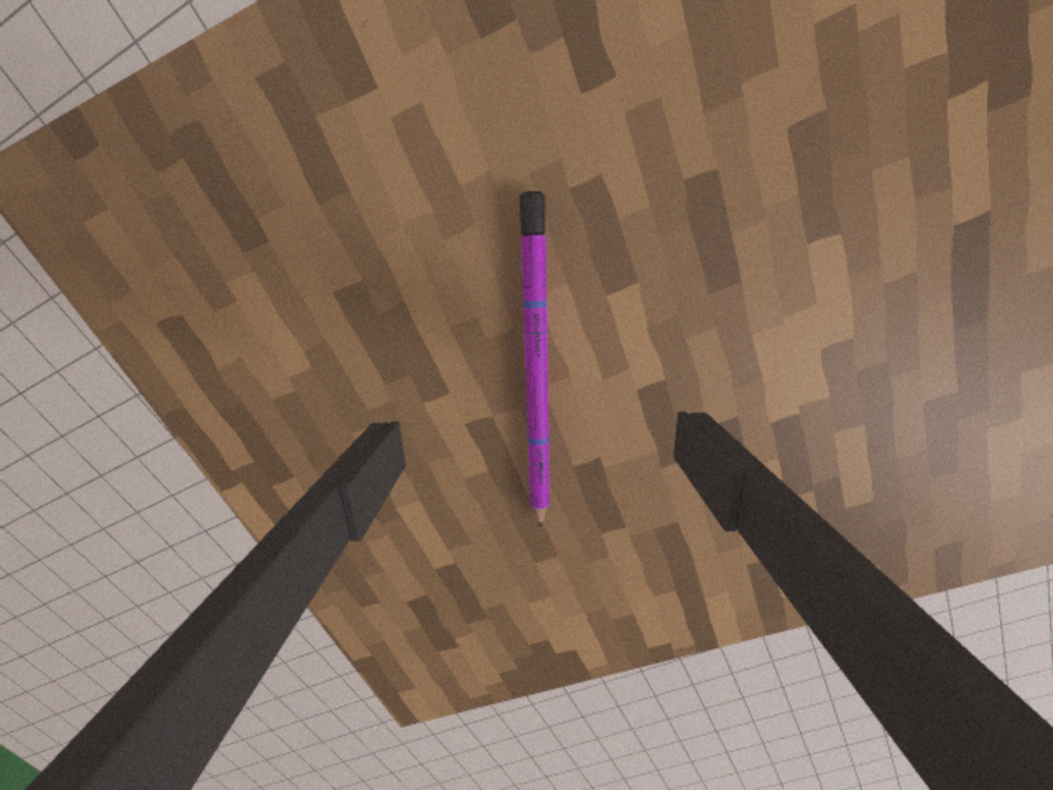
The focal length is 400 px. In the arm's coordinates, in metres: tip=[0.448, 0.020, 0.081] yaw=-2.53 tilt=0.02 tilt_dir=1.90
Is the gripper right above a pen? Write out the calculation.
Pen: at (535, 346)
Spot straight below the gripper: (536, 390)
Offset right in the image ≈ 0.000 m
Offset up in the image ≈ 0.017 m
Image right, in the arm's axes = (cos(yaw), sin(yaw)) = (cos(-2.53), sin(-2.53)) = (-0.819, -0.574)
Image up, in the arm's axes = (-sin(yaw), cos(yaw)) = (0.574, -0.819)
Move = offset right × image right + offset up × image up = 0.000 × (-0.819, -0.574) + 0.017 × (0.574, -0.819) = (0.010, -0.014) m
Goal = tip + move = (0.448, 0.020) + (0.010, -0.014) = (0.458, 0.006) m
Length of the move = √(0.010² + (-0.014)²) = 0.017 m
Lined up (within 0.02 m)? 0.017 < 0.02, so yes
